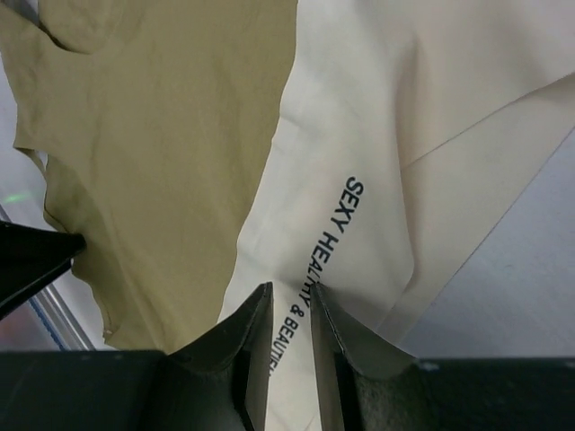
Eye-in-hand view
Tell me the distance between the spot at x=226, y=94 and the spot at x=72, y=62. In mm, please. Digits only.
125
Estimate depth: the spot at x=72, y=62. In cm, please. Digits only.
20.3
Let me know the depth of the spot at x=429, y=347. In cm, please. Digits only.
13.1
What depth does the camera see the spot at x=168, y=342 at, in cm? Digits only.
24.6
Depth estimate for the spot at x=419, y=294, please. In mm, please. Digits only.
126
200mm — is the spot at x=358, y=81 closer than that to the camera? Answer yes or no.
yes
